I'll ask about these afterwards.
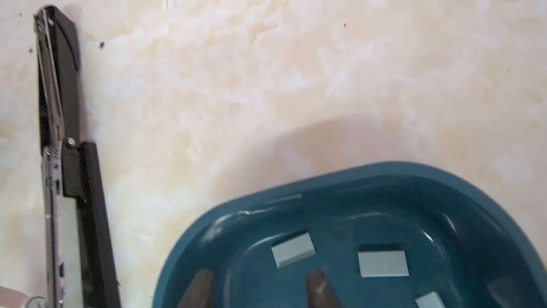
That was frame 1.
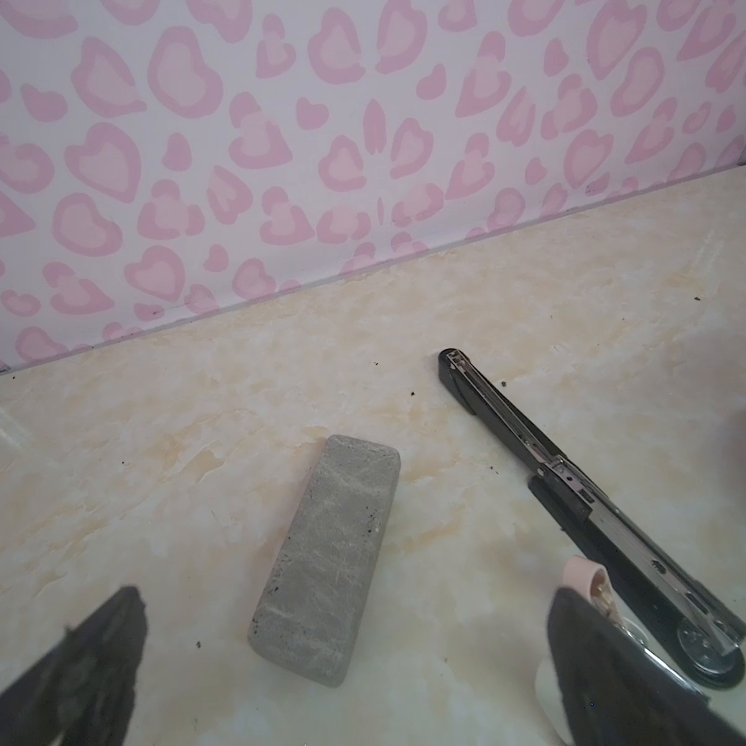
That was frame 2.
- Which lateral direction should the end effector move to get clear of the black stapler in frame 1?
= right
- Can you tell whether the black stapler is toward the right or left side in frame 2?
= right
